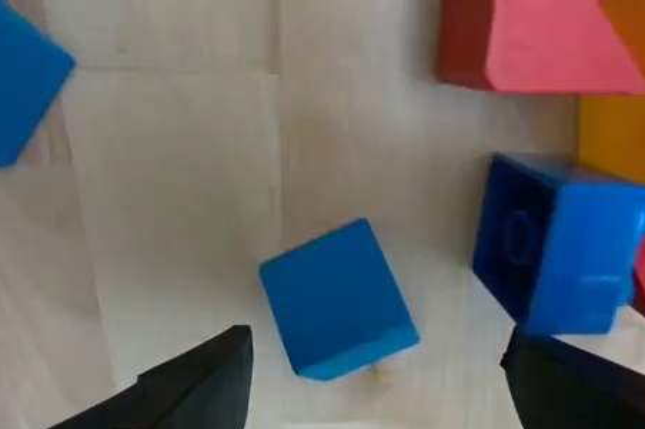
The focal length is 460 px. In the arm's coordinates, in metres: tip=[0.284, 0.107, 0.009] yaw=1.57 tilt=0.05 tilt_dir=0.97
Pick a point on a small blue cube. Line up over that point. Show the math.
Small blue cube: at (337, 298)
Where the gripper would land: (382, 337)
Error right in the picture ≈ -0.010 m
Error up in the picture ≈ 0.008 m
Picture right, in the arm's axes = (cos(yaw), sin(yaw)) = (cos(1.57), sin(1.57)) = (0.001, 1.000)
Picture up, in the arm's axes = (-sin(yaw), cos(yaw)) = (-1.000, 0.001)
Move = error right × picture right + error up × picture up = -0.010 × (0.001, 1.000) + 0.008 × (-1.000, 0.001) = (-0.008, -0.010) m
Target = tip + move = (0.284, 0.107) + (-0.008, -0.010) = (0.276, 0.097) m
Length of the move = √((-0.008)² + (-0.010)²) = 0.013 m
Lined up to begin with (within 0.02 m)? 0.013 < 0.02, so yes
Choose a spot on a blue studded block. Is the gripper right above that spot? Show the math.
Blue studded block: at (565, 250)
Where the gripper would land: (382, 337)
Error right in the picture ≈ 0.034 m
Error up in the picture ≈ 0.026 m
Picture right, in the arm's axes = (cos(yaw), sin(yaw)) = (cos(1.57), sin(1.57)) = (0.001, 1.000)
Picture up, in the arm's axes = (-sin(yaw), cos(yaw)) = (-1.000, 0.001)
Move = error right × picture right + error up × picture up = 0.034 × (0.001, 1.000) + 0.026 × (-1.000, 0.001) = (-0.026, 0.034) m
Target = tip + move = (0.284, 0.107) + (-0.026, 0.034) = (0.258, 0.141) m
Length of the move = √((-0.026)² + 0.034²) = 0.043 m
Lined up (within 0.02 m)? 0.043 ≥ 0.02, so no
